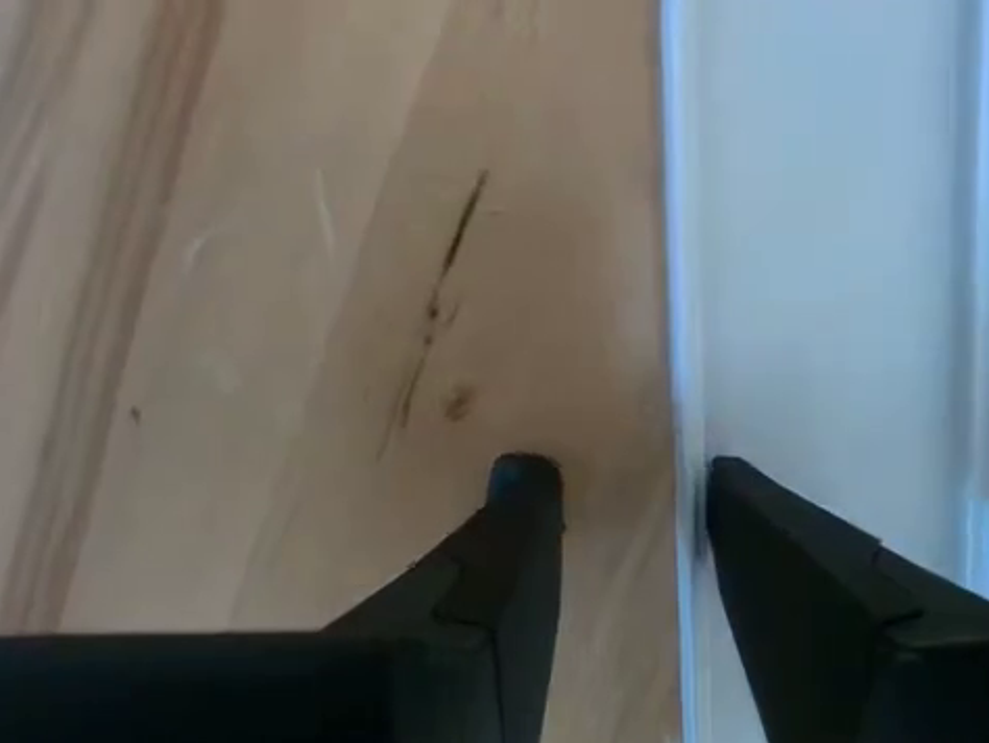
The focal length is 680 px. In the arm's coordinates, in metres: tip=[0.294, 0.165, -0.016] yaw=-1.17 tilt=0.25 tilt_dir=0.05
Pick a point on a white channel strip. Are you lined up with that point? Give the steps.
White channel strip: pixel (685, 397)
Going straight down, the gripper lands at: (641, 491)
Error right in the image ≈ 0.004 m
Error up in the image ≈ 0.017 m
Image right, in the arm's axes = (cos(yaw), sin(yaw)) = (cos(-1.17), sin(-1.17)) = (0.390, -0.921)
Image up, in the arm's axes = (-sin(yaw), cos(yaw)) = (0.921, 0.390)
Move = error right × image right + error up × image up = 0.004 × (0.390, -0.921) + 0.017 × (0.921, 0.390) = (0.017, 0.003) m
New position = tip + move = (0.294, 0.165) + (0.017, 0.003) = (0.311, 0.168) m
Length of the move = √(0.017² + 0.003²) = 0.017 m
Lined up (within 0.02 m)? 0.017 < 0.02, so yes
